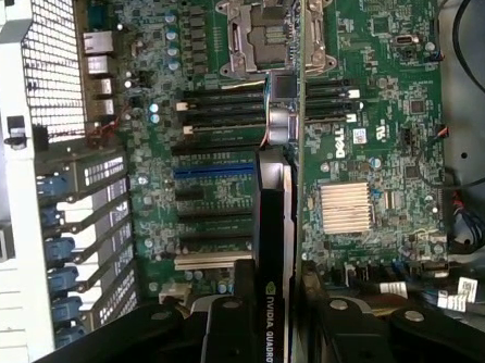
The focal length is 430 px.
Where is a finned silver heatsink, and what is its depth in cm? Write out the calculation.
Location: (345, 205)
Edge pixels: (344, 182), (346, 233)
Apparent size = sqrt((346 - 344)^2 + (233 - 182)^2) = 51 px
True size: about 4.6 cm
Depth = focal length * true size / apparent size = 430 * 4.6 / 51 = 38.8 cm
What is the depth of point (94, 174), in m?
0.311
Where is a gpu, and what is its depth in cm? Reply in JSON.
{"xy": [272, 311], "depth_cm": 14.7}
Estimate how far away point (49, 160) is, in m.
0.265
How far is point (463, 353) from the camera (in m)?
0.090
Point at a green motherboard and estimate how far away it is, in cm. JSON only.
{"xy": [386, 50], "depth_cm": 37.7}
